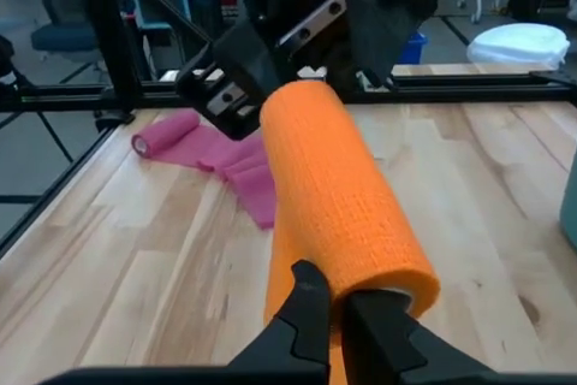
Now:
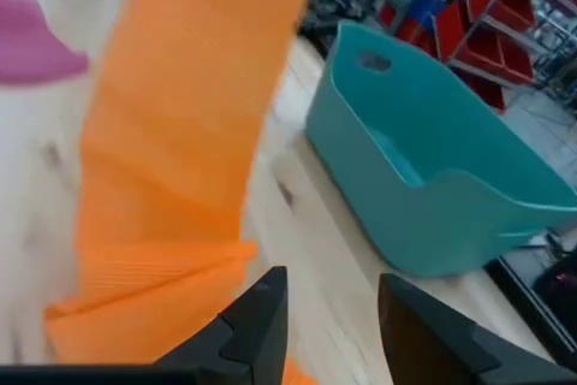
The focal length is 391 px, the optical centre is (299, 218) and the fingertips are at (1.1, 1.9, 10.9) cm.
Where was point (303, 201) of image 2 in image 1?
[554, 319]
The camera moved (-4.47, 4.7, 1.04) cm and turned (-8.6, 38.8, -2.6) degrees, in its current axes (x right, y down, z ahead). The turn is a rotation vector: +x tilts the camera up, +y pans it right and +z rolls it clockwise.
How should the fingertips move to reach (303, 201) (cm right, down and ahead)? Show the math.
In image 1: (554, 319)
Lens distortion: small
With the camera's turn undone = (554, 319) rotated by (8.6, -38.8, 2.6) degrees = (255, 250)
Disparity in y = 250 - 201 = 49 px
Pixels from centre = 250 - 218 = 32 px
Depth = (focal length * move down - pixels from centre * move ahead) / disparity = (391 * 4.7 - 32 * 1.04) / 49 = (1837.7 - 33.28) / 49 = 1804.42 / 49 = 36.8 cm
Right of the camera = (x - centre x) * depth / focal length = (303 - 299) * 36.8 / 391 = 0.4 cm
Down from the camera = (y - centre y) * depth / focal length = (201 - 218) * 36.8 / 391 = -1.6 cm
Offset = (right, down, depth) - fingertips = (0.4, -1.6, 36.8) - (1.1, 1.9, 10.9) = (-0.7, -3.5, 25.9) cm
Between the fingers? no
